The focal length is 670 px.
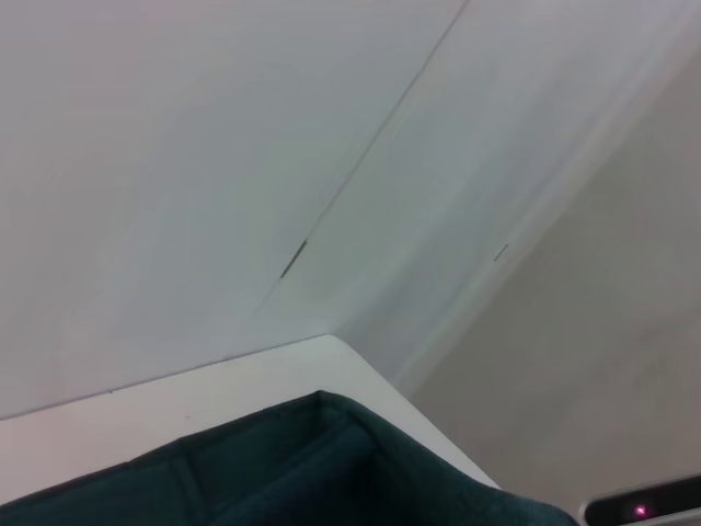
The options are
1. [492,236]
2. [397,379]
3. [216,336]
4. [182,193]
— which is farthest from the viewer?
[397,379]

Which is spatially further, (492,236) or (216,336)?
(492,236)

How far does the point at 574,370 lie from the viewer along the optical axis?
158.1cm

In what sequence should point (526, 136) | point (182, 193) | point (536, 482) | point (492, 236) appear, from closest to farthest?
point (182, 193)
point (526, 136)
point (492, 236)
point (536, 482)

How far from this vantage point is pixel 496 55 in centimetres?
62.2

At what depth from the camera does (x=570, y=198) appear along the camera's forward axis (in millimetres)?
1510

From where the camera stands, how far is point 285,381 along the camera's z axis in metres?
0.684

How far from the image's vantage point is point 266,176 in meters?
0.470

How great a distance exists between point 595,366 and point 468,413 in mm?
332

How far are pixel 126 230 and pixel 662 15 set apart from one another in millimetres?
881

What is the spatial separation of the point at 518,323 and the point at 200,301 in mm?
1229

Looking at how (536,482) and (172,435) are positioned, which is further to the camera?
(536,482)

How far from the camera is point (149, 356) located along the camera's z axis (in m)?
0.525

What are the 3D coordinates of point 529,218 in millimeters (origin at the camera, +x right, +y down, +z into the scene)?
(358, -92, 1291)

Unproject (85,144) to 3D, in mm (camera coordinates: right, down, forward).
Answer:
(-126, -60, 328)

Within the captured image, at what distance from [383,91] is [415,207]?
25.1 centimetres

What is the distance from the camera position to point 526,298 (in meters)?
1.612

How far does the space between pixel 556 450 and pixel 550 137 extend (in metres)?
0.921

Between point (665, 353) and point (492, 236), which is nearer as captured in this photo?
point (492, 236)

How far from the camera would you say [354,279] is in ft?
2.502

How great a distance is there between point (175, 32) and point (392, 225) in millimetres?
435

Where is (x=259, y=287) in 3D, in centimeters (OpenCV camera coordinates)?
(-7.5, 1.9, 58.6)

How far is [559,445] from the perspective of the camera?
5.276ft
